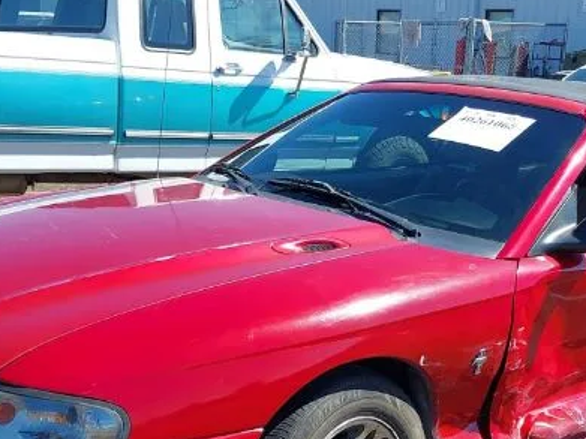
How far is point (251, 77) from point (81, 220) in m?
4.48

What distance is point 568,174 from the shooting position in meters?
3.43

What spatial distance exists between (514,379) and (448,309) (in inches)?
15.8

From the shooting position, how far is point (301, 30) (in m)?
8.13

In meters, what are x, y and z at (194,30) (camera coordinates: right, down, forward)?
(-0.70, -1.33, 7.45)

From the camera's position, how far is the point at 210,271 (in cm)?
282

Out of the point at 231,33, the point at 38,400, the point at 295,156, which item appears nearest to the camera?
the point at 38,400

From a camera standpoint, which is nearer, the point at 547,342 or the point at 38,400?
the point at 38,400

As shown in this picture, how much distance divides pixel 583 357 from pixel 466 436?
22.8 inches

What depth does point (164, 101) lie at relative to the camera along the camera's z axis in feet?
23.9

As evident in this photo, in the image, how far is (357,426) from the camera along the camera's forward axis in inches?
111

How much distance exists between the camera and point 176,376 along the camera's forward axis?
8.00 ft

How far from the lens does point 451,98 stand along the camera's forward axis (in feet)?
13.2

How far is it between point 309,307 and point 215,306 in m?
0.25

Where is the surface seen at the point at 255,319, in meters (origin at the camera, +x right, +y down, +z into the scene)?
(-0.10, 0.26, 2.60)

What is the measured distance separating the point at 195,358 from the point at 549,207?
1.42 m

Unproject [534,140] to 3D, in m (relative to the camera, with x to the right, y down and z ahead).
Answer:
(0.85, -0.28, 3.62)

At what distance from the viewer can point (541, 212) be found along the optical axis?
331cm

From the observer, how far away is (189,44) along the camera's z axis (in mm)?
7423

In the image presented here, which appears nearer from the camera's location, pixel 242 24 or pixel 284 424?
pixel 284 424

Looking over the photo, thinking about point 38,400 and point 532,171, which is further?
point 532,171

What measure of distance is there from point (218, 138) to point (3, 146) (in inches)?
64.4

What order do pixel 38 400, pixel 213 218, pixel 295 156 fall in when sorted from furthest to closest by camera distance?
pixel 295 156, pixel 213 218, pixel 38 400
